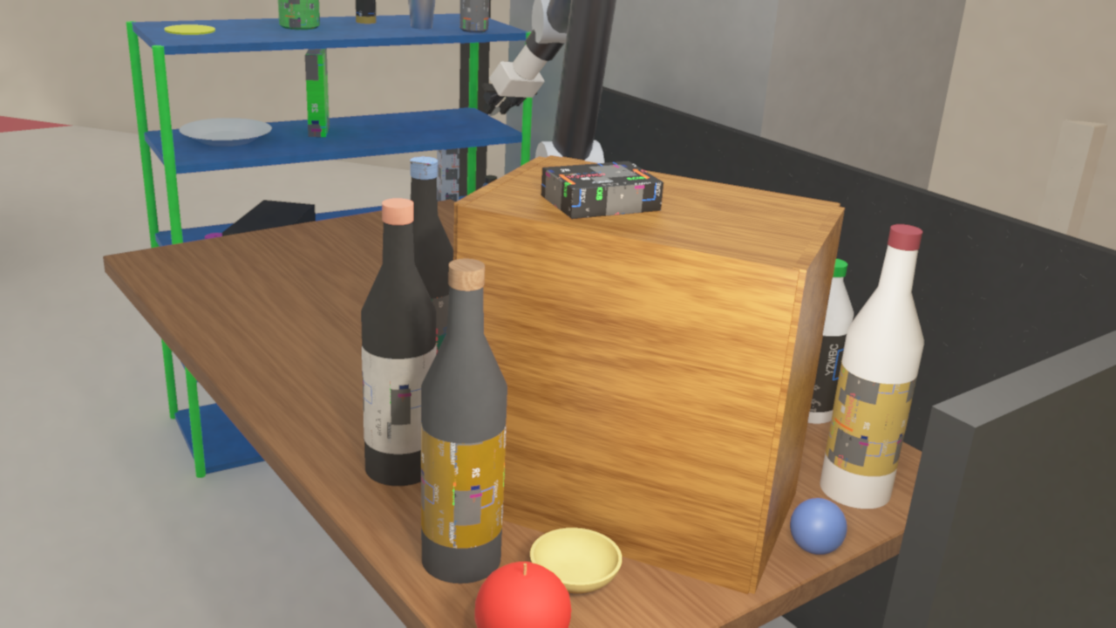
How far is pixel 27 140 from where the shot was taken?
4.64 metres

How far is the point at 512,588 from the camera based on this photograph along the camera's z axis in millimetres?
855

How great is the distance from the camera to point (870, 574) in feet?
5.86

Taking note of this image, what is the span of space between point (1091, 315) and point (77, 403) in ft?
7.36

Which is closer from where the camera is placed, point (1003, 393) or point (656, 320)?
point (1003, 393)

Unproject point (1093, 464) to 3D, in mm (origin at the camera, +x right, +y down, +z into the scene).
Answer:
(255, 72, 500)

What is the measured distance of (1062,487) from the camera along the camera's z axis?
0.49 m

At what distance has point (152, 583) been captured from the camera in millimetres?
1981

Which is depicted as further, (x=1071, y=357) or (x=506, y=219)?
(x=506, y=219)

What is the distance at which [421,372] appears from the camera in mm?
1066

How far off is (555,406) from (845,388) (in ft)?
1.04

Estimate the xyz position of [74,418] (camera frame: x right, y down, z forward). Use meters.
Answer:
(-1.158, 0.250, 2.512)

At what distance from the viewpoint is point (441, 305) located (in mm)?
1201

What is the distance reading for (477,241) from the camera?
3.138 ft

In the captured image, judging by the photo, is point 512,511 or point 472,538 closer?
point 472,538

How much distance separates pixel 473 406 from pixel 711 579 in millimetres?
291

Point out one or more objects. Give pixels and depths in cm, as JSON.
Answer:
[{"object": "ball", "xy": [818, 526], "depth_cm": 100.9}]

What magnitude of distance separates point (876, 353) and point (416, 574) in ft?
1.64
